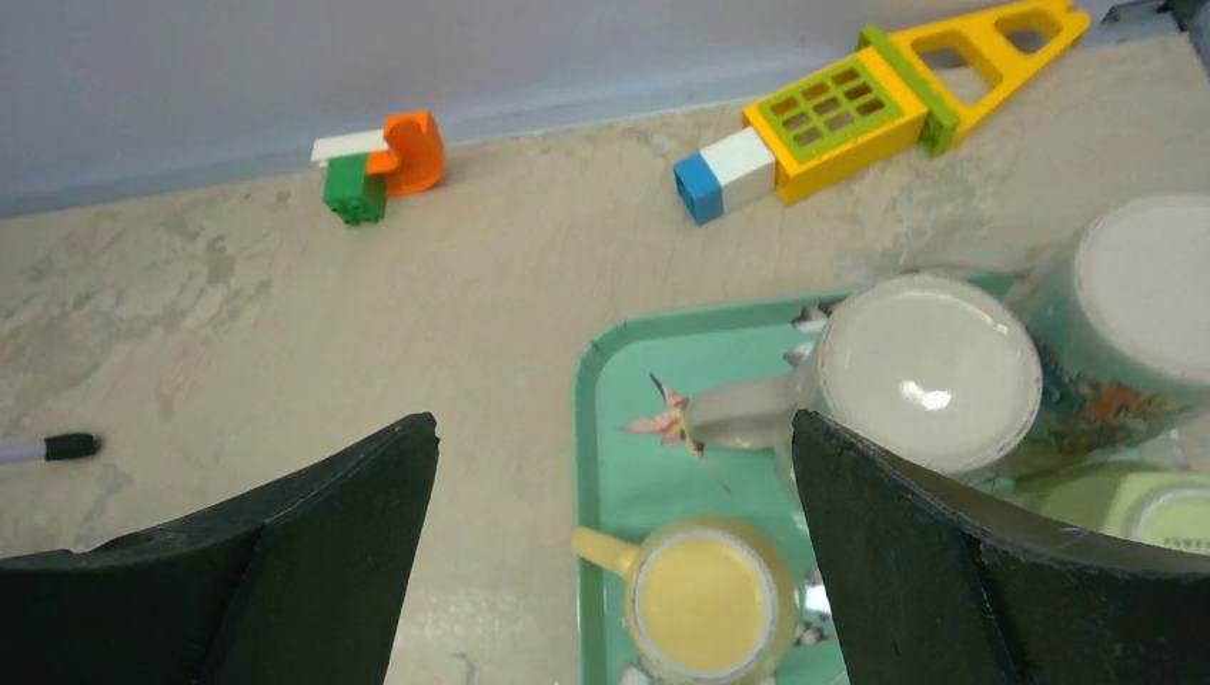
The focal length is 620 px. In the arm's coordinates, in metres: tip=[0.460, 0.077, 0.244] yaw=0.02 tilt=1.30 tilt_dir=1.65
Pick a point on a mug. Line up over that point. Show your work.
Mug: at (712, 598)
Where the gripper would land: (668, 543)
Gap right in the image ≈ 0.017 m
Gap up in the image ≈ -0.020 m
Image right, in the arm's axes = (cos(yaw), sin(yaw)) = (cos(0.02), sin(0.02)) = (1.000, 0.020)
Image up, in the arm's axes = (-sin(yaw), cos(yaw)) = (-0.020, 1.000)
Move = gap right × image right + gap up × image up = 0.017 × (1.000, 0.020) + (-0.020) × (-0.020, 1.000) = (0.017, -0.020) m
Target = tip + move = (0.460, 0.077) + (0.017, -0.020) = (0.477, 0.057) m
Length of the move = √(0.017² + (-0.020)²) = 0.026 m
Lined up before the move (within 0.02 m)? 0.026 ≥ 0.02, so no
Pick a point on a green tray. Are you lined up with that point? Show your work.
Green tray: at (704, 348)
Where the gripper would land: (668, 543)
Gap right in the image ≈ 0.017 m
Gap up in the image ≈ 0.131 m
Image right, in the arm's axes = (cos(yaw), sin(yaw)) = (cos(0.02), sin(0.02)) = (1.000, 0.020)
Image up, in the arm's axes = (-sin(yaw), cos(yaw)) = (-0.020, 1.000)
Move = gap right × image right + gap up × image up = 0.017 × (1.000, 0.020) + 0.131 × (-0.020, 1.000) = (0.014, 0.131) m
Target = tip + move = (0.460, 0.077) + (0.014, 0.131) = (0.474, 0.208) m
Length of the move = √(0.014² + 0.131²) = 0.132 m
Lined up (within 0.02 m)? 0.132 ≥ 0.02, so no
